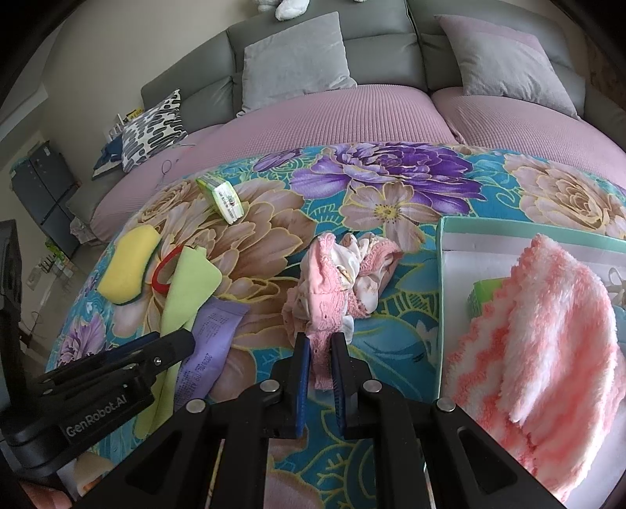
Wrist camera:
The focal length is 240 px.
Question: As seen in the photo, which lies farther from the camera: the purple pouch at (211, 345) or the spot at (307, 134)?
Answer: The spot at (307, 134).

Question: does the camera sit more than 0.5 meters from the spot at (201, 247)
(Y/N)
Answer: N.

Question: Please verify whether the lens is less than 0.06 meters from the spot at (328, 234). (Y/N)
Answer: N.

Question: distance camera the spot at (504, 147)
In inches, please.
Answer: ~9.9 inches.

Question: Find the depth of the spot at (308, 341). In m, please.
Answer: ~0.104 meters.

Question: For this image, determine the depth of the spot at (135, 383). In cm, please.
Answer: ~6.9 centimeters.

